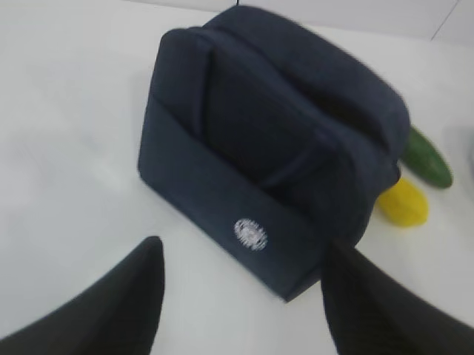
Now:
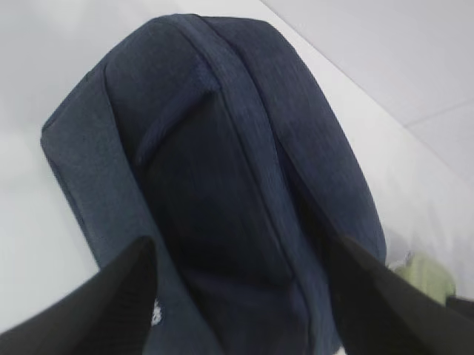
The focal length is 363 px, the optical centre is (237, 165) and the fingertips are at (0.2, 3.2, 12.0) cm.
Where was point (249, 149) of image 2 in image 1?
[249, 69]
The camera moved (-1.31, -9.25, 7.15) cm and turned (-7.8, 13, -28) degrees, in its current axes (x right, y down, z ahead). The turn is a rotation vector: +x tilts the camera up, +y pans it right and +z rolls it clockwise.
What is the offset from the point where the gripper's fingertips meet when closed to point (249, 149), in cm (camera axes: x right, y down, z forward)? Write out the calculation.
Match in image 1: (249, 69)
Lens distortion: small
With the camera's turn undone = (249, 69) rotated by (7.8, -13, 28) degrees = (226, 13)
Parallax in y = 13 - 149 = -136 px
Pixels from centre = 13 - 165 = -152 px
Depth = (focal length · move down - pixels from centre · move ahead) / parallax = (363 · (-9.25) - (-152) · 7.15) / (-136) = (-3357.75 - (-1086.8)) / (-136) = -2270.95 / (-136) = 16.7 cm
Right of the camera = (x - centre x) · depth / focal length = (249 - 237) · 16.7 / 363 = 0.6 cm
Down from the camera = (y - centre y) · depth / focal length = (149 - 165) · 16.7 / 363 = -0.7 cm
Offset = (right, down, depth) - fingertips = (0.6, -0.7, 16.7) - (0.2, 3.2, 12.0) = (0.4, -3.9, 4.7) cm
Is that point where the fingertips would close? no
